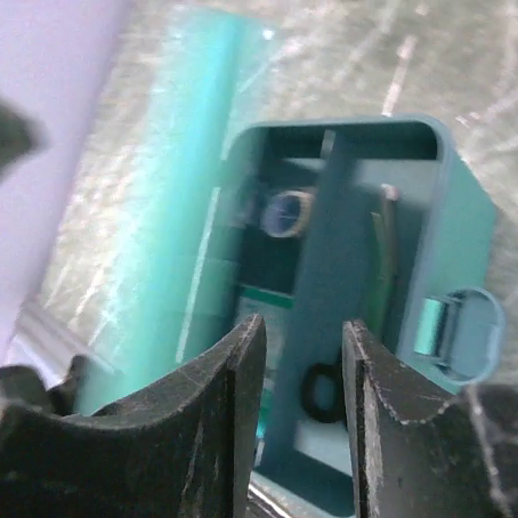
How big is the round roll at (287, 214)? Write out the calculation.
True size ≈ 3.3 cm
Edge pixels: (287, 189), (287, 237)
Size in pixels = 237 - 189 = 48 px
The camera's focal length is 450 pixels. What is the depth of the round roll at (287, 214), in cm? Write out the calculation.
Depth = focal length × true size / size in pixels = 450 × 3.3 / 48 = 30.9 cm
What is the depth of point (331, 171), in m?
0.279
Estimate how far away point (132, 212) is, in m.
0.588
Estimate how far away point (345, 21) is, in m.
0.440
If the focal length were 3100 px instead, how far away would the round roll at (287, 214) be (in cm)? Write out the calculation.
Depth = focal length × true size / size in pixels = 3100 × 3.3 / 48 = 213.1 cm
